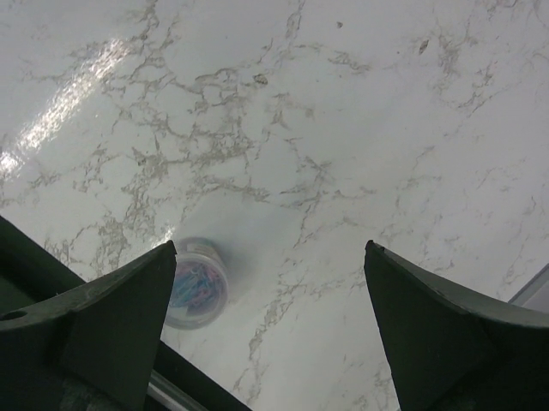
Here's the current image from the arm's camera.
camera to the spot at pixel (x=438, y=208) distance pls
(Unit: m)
0.332
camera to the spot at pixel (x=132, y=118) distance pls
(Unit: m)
0.269
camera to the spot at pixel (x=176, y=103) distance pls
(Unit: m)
0.272
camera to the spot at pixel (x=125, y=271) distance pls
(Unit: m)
0.111
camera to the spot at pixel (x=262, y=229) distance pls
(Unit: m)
0.305
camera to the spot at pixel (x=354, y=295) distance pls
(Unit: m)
0.335
